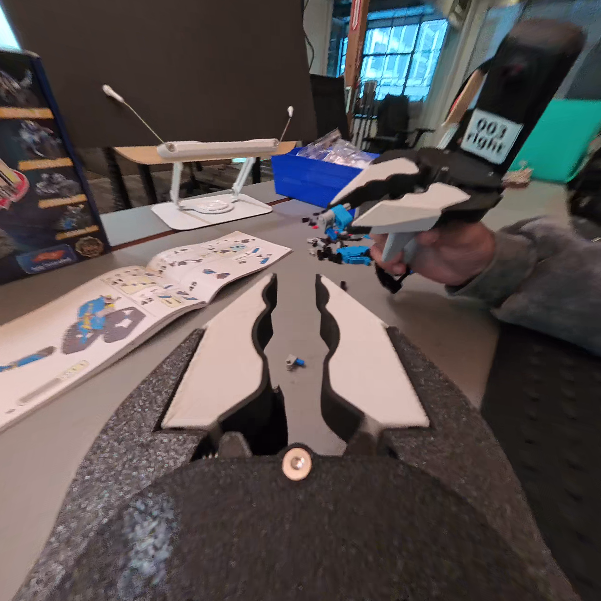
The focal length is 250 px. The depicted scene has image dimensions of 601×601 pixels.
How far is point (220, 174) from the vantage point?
10.423 ft

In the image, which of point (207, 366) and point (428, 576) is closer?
point (428, 576)

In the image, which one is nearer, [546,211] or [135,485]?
[135,485]

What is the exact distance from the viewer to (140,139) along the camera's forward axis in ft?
1.185

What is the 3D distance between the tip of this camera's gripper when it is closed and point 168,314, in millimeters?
179

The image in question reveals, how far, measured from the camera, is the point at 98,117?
33.2 cm

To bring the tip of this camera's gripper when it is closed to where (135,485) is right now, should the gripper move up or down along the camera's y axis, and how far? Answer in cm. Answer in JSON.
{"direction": "down", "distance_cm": 5.2}

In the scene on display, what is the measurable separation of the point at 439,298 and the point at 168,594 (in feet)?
1.214

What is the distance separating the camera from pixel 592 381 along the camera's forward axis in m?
0.219

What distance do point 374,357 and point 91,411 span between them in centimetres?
22.7

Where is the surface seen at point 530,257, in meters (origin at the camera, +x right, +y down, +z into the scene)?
(0.235, -0.044, 0.257)

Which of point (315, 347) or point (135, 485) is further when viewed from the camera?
point (315, 347)

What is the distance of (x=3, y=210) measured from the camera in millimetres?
280

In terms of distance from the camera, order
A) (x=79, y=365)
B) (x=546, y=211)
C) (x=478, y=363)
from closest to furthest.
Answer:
(x=79, y=365)
(x=478, y=363)
(x=546, y=211)

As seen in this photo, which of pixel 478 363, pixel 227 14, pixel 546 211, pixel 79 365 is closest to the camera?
pixel 79 365

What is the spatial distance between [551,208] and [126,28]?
3.437ft

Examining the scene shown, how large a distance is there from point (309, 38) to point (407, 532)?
21.201ft

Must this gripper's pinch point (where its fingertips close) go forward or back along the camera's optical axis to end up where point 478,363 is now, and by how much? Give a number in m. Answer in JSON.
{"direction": "forward", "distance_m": 0.102}

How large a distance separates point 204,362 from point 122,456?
0.096 ft

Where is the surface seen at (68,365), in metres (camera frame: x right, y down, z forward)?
(-0.203, 0.057, 0.221)

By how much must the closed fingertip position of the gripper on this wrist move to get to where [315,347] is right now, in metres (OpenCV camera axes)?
(0.015, 0.063, 0.108)

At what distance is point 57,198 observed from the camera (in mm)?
310

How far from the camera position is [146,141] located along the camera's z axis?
366 millimetres

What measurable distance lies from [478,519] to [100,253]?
48.3cm

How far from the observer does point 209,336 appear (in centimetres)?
9.0

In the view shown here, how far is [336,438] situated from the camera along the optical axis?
18.9 cm

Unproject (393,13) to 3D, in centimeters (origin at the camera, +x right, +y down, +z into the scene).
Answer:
(167.6, -518.2, 455.5)
